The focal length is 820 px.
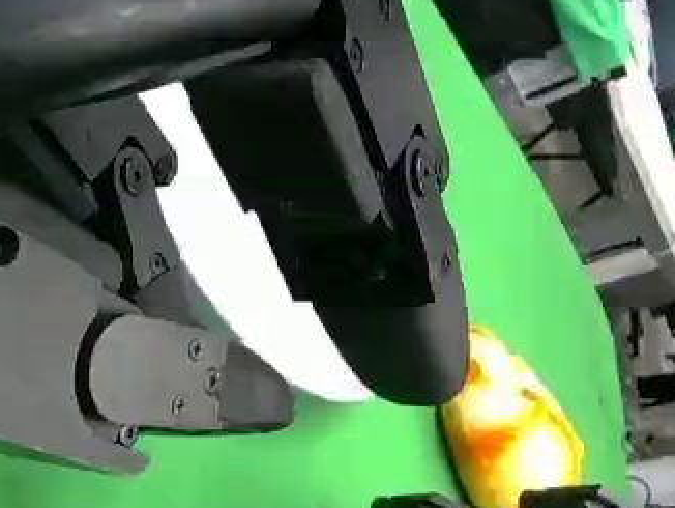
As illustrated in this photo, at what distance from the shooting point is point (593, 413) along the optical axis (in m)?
0.659

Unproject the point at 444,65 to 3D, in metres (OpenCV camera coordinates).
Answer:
(0.081, -0.144, 0.620)

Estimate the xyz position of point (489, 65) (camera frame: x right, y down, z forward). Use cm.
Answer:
(20.2, -25.1, 107.9)

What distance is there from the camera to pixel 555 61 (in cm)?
106.0

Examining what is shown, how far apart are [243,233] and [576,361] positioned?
0.447 meters

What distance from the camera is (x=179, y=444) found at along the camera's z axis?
24.5cm

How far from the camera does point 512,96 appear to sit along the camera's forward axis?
111.2 cm

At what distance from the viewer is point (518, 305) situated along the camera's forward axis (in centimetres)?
57.8

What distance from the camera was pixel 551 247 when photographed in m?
0.730

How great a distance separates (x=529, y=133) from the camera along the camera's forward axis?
3182 mm

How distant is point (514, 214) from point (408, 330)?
0.535 m

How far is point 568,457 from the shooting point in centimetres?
39.8

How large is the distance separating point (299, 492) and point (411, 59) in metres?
0.194

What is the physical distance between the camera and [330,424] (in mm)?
319

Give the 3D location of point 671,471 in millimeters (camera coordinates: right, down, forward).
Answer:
(1059, 691, 2579)
